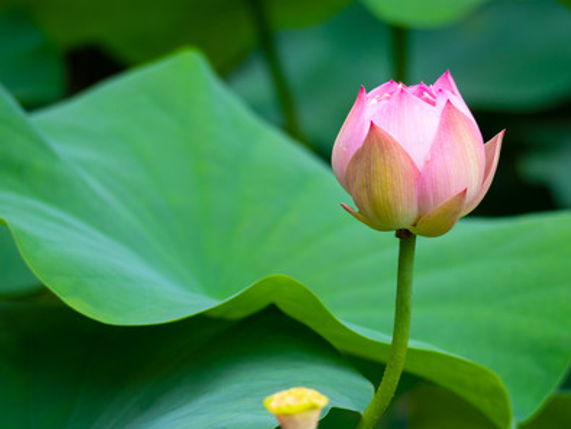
The span of the pink lotus bud from edge to edge is 0.092m.
Along the camera's viewing axis, the pink petal at [452, 160] is 0.697m out.
The camera sees the green stem at [393, 355] at a depth of 0.742m.
The true length of the small yellow flower center, not its pixel size, is 0.033m.
